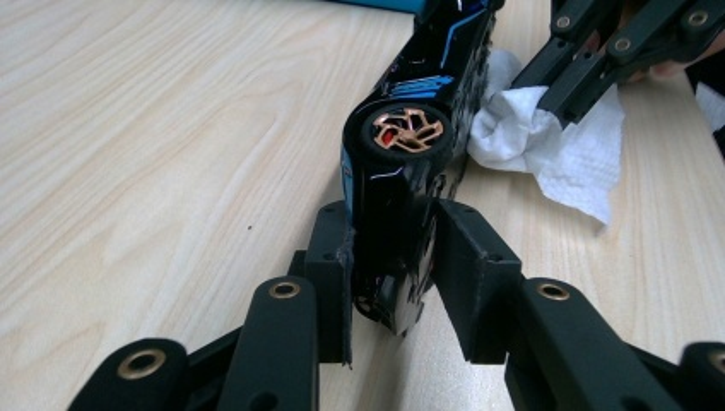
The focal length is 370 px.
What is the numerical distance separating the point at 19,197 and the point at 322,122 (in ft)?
0.416

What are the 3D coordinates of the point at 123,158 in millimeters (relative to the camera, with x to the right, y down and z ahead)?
(-103, -20, 159)

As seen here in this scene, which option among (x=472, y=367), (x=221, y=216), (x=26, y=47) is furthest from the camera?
(x=26, y=47)

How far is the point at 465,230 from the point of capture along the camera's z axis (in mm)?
79

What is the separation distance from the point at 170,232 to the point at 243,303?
4.2cm

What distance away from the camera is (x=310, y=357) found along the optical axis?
52 mm

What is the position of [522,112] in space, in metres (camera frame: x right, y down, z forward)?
(0.061, -0.035, 0.140)

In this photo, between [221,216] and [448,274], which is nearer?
[448,274]

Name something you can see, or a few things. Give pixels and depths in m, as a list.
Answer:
- toy car (419, 120): 0.086 m

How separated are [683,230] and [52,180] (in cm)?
27.0

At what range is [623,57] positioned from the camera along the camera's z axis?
137 millimetres

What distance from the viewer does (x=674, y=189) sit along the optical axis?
0.179 metres

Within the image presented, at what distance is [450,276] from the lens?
8.5 centimetres

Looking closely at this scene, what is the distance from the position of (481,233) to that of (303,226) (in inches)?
3.29

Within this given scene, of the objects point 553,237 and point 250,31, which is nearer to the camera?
point 553,237

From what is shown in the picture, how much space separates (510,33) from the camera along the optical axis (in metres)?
0.261

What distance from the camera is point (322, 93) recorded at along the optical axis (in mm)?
199

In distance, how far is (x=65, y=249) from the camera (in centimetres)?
13.1
